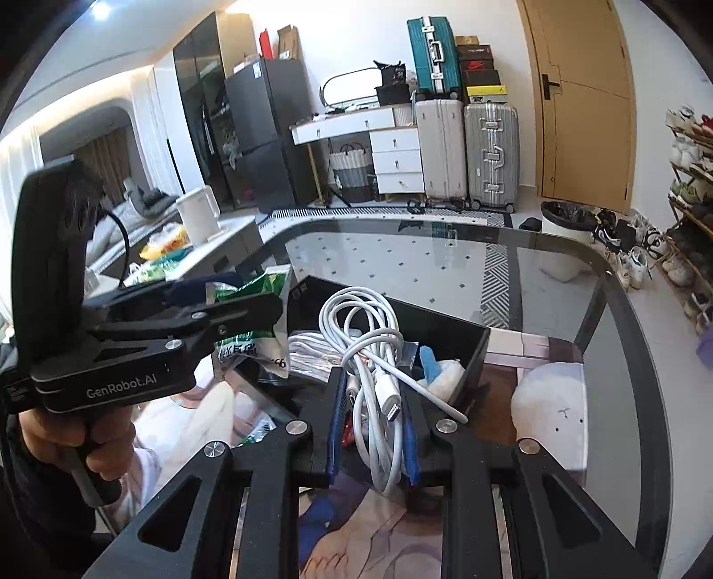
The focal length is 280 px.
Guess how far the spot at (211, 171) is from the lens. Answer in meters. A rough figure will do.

2.3 meters

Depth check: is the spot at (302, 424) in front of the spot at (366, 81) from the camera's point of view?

yes

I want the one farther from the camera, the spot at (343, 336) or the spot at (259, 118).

the spot at (259, 118)

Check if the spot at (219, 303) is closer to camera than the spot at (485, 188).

yes

